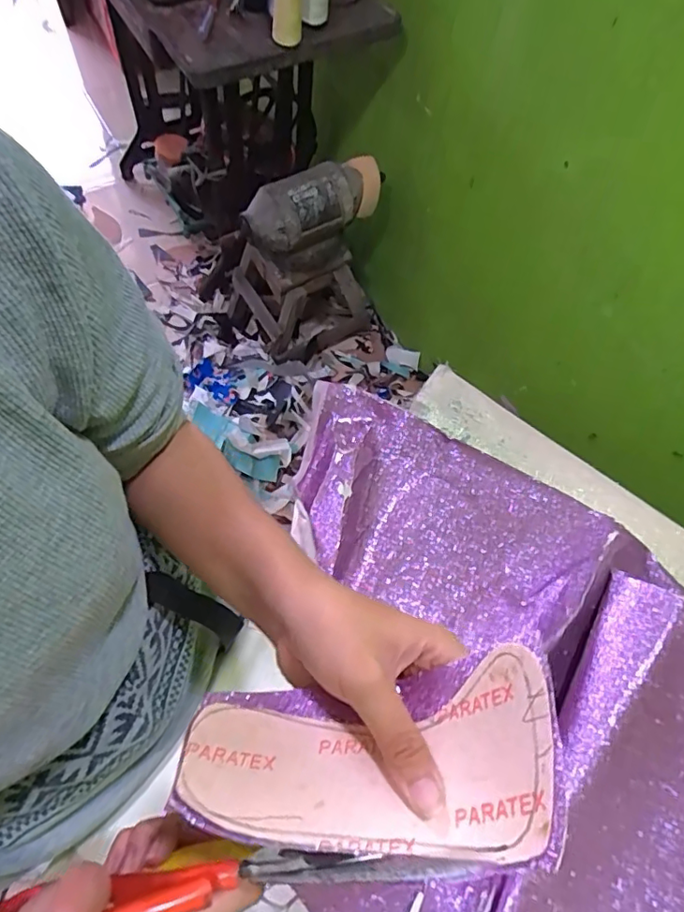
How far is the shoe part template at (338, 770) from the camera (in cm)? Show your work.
Edges: (182, 753), (554, 753)
Actual size ≈ 15.3 cm
Size in the image = 554 − 182 = 372 px
Focal length ≈ 550 px
Distance from the camera = focal length × actual size ÷ size in the image = 550 × 15.3 ÷ 372 = 22.6 cm
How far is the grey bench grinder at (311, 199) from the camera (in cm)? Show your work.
Edges: (241, 232), (381, 176)
Actual size ≈ 30.6 cm
Size in the image = √((381 − 241)² + (232 − 176)²) = 151 px
Distance from the camera = focal length × actual size ÷ size in the image = 550 × 30.6 ÷ 151 = 111.5 cm
